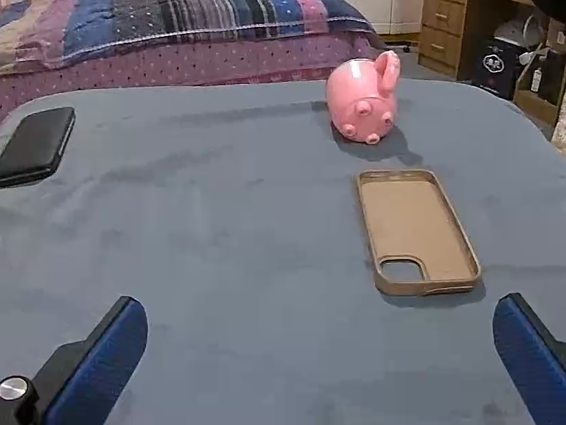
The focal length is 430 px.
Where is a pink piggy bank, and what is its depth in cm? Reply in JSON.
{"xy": [361, 102], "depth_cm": 42.8}
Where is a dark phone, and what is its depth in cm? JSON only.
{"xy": [33, 151], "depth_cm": 38.9}
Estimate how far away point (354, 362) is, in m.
0.223
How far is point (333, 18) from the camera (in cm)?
134.8
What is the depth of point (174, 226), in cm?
32.1
